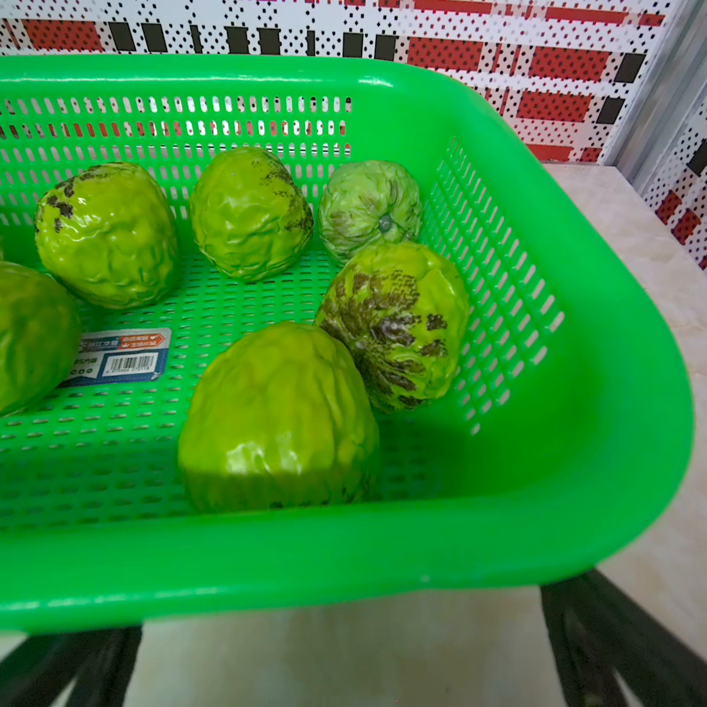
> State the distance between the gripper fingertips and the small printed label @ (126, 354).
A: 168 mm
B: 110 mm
A: 168 mm
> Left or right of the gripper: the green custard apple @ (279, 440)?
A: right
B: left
B: left
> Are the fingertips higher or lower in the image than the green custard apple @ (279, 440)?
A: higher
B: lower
B: lower
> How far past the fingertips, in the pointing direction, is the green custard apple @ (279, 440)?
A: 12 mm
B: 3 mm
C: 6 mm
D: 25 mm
D: 25 mm
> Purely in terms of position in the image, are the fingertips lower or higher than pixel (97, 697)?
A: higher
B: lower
A: higher
